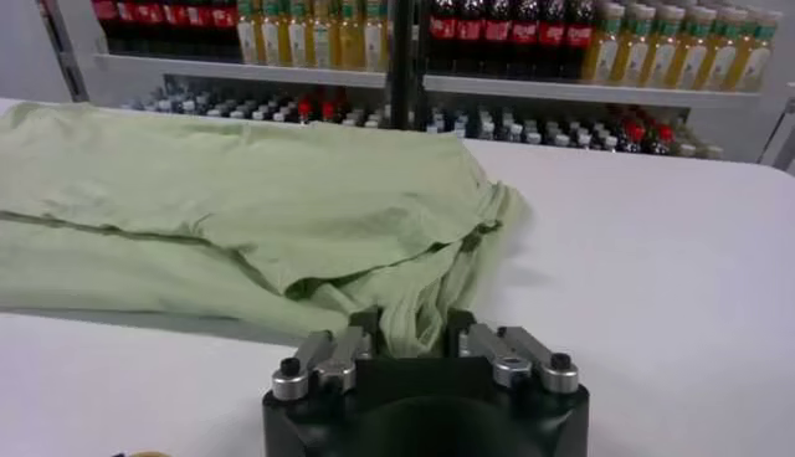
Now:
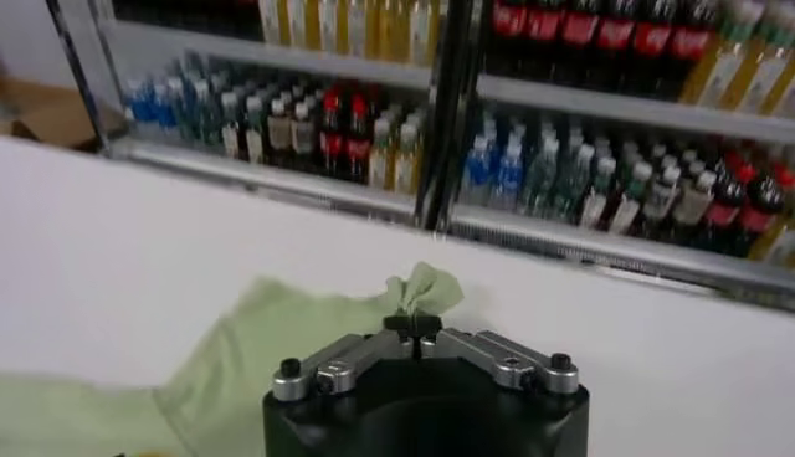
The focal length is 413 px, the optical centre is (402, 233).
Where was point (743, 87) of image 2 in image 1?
[622, 66]
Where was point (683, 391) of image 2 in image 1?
[542, 172]
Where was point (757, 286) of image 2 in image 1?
hidden
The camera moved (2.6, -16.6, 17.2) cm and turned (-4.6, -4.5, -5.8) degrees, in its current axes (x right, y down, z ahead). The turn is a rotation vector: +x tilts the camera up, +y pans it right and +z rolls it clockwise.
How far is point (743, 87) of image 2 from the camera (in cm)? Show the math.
Same point in image 1: (622, 66)
Lens distortion: small
Corrected for the turn = (622, 66) rotated by (4.6, 4.5, 5.8) degrees = (694, 44)
Disparity in x = 694 - 743 = -49 px
Pixels from centre = 694 - 402 = 292 px
Depth = (focal length * move right - pixels from centre * move ahead) / disparity = (413 * 2.6 - 292 * 17.2) / (-49) = (1073.8 - 5022.4) / (-49) = -3948.6 / (-49) = 80.6 cm
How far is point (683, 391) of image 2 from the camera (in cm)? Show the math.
Same point in image 1: (542, 172)
Lens distortion: small
Corrected for the turn = (542, 172) rotated by (4.6, 4.5, 5.8) degrees = (589, 152)
Disparity in y = 152 - 391 = -239 px
Pixels from centre = 152 - 233 = -81 px
Depth = (focal length * move down - pixels from centre * move ahead) / disparity = (413 * (-16.6) - (-81) * 17.2) / (-239) = (-6855.8 - (-1393.2)) / (-239) = -5462.6 / (-239) = 22.9 cm
